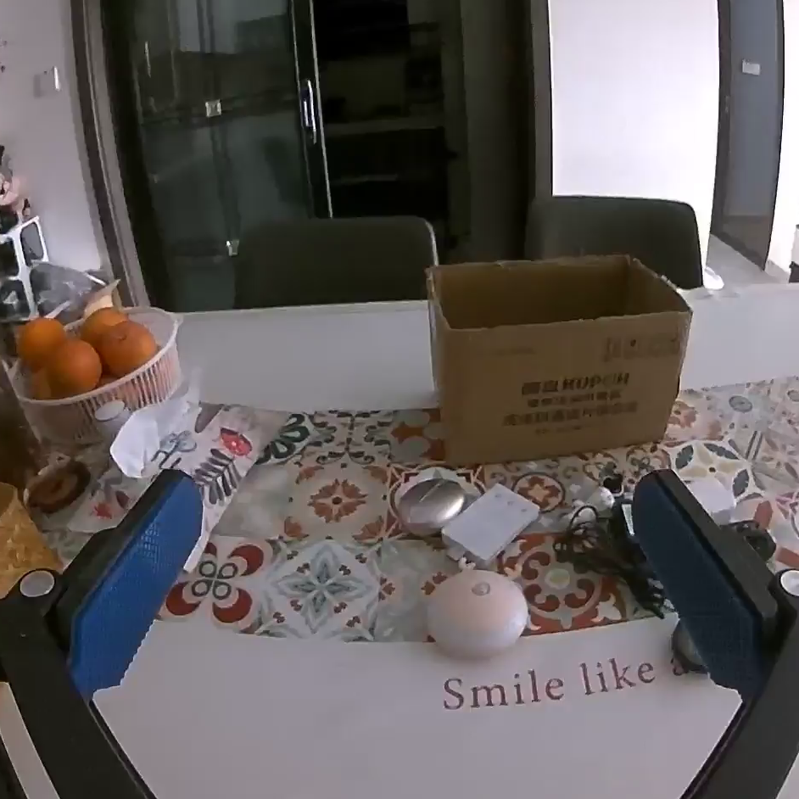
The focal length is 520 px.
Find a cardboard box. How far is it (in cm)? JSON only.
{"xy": [561, 355], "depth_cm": 43.0}
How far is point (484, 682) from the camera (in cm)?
28.9
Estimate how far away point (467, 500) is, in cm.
44.6
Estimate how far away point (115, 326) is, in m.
0.55
